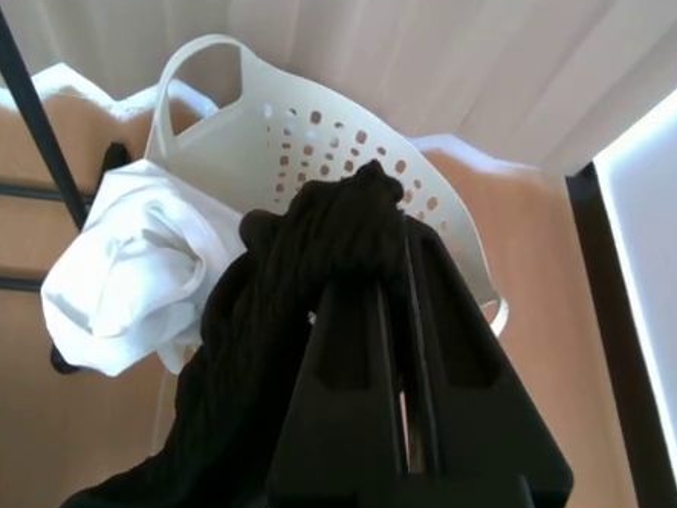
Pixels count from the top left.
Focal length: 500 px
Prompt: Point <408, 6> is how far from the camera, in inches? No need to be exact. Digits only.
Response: 30

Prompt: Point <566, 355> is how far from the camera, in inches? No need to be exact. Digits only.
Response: 38

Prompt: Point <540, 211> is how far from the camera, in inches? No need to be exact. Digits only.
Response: 44

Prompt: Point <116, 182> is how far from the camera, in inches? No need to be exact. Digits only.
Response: 20

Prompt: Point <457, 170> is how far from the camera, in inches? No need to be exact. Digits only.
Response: 43

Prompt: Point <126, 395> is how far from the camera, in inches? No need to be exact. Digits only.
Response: 29

